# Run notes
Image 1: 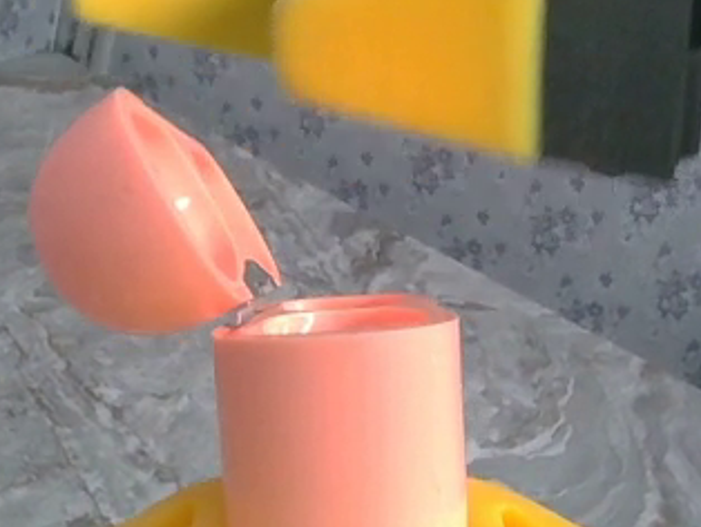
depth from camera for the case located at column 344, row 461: ~67mm.
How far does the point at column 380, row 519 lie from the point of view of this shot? ~68mm.
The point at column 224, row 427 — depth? ~73mm.
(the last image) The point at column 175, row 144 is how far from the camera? ~71mm.
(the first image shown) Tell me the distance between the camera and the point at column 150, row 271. ~69mm.
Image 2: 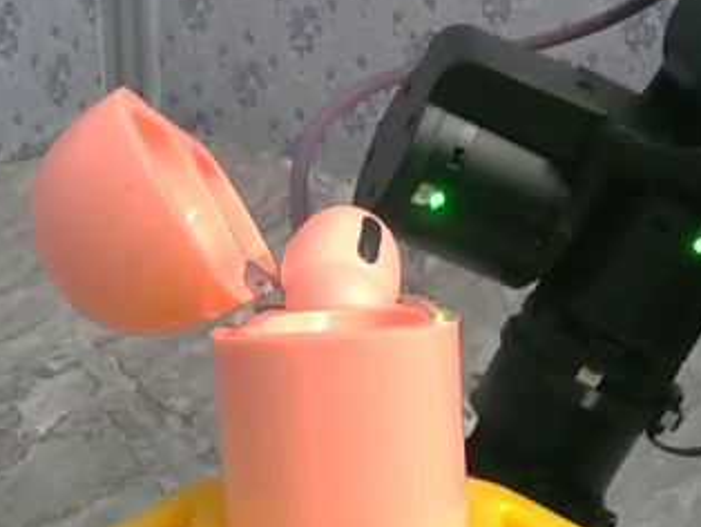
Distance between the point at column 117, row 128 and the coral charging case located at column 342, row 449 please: ~31mm.
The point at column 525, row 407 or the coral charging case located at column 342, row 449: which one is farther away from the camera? The point at column 525, row 407.
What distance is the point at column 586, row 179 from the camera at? ~266mm.
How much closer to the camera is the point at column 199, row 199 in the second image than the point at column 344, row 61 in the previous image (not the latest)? 54mm.
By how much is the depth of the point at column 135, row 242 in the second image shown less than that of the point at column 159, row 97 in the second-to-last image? 774mm.
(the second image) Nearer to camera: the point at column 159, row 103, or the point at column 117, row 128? The point at column 117, row 128.
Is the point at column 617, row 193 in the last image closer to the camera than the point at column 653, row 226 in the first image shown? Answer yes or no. Yes.
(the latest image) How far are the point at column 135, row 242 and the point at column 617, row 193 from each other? ~235mm.
